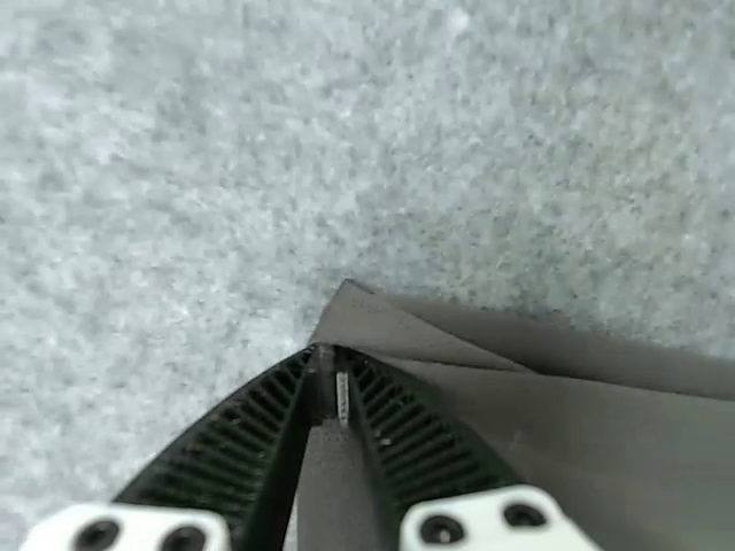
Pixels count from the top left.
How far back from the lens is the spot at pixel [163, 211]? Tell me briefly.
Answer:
Estimated at 11 centimeters.
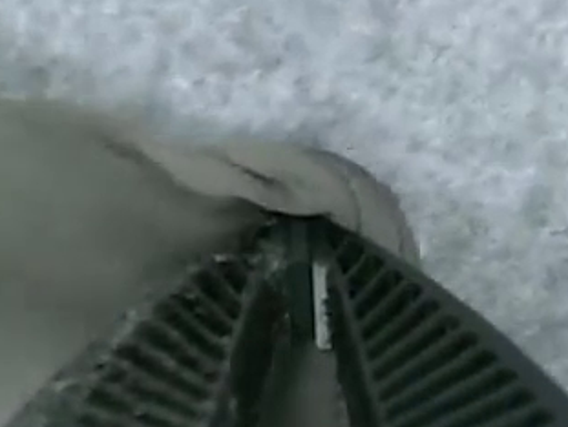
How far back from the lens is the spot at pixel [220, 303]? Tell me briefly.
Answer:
Estimated at 11 centimeters.
